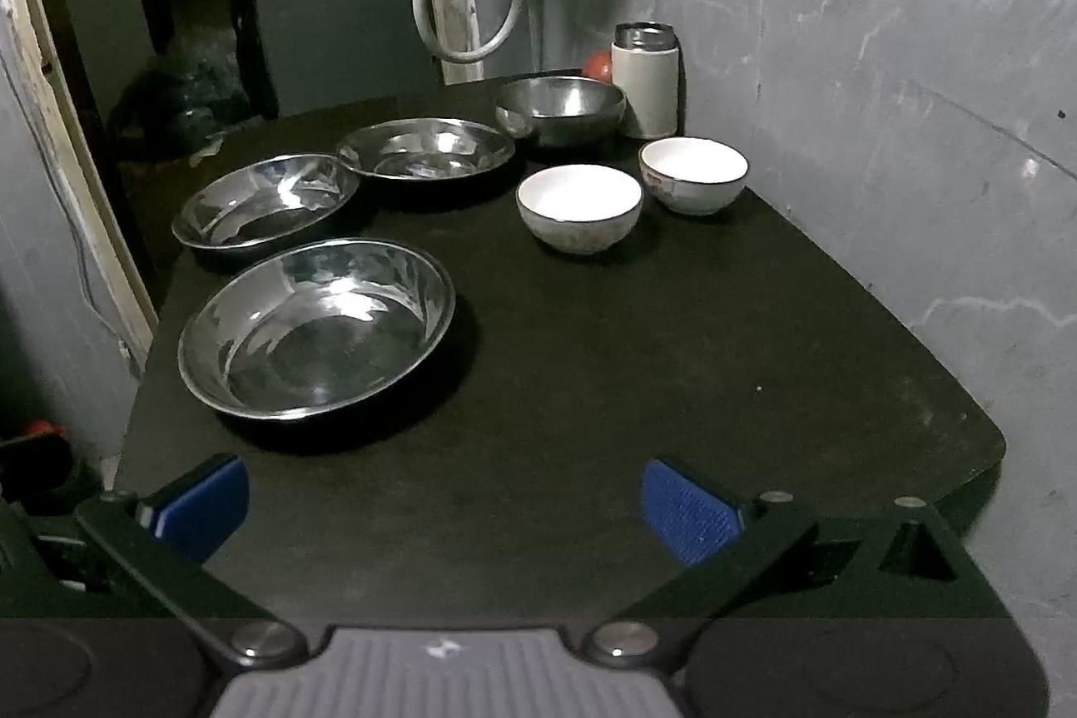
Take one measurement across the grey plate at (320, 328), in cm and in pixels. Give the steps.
True span ~ 16.4 cm
Opposite edges: (182, 377), (450, 281)
Span in the image = sqrt((450 - 182)**2 + (377 - 281)**2) = 285 px
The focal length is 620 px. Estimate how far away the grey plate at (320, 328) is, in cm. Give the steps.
Distance from the camera = focal length * true span / span in the image = 620 * 16.4 / 285 = 35.7 cm
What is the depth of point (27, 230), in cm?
98.0
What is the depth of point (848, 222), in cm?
36.3
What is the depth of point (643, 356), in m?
0.332
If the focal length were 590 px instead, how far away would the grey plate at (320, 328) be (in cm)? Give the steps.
Distance from the camera = focal length * true span / span in the image = 590 * 16.4 / 285 = 34.0 cm
